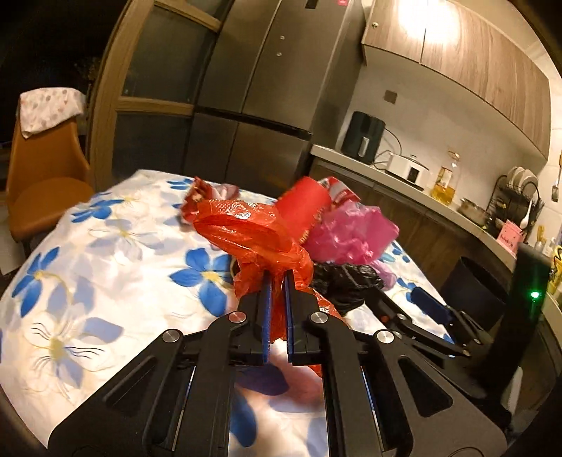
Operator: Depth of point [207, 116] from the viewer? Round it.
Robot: 104 cm
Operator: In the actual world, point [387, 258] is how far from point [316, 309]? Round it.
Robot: 46 cm
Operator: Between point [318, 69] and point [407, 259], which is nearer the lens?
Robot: point [407, 259]
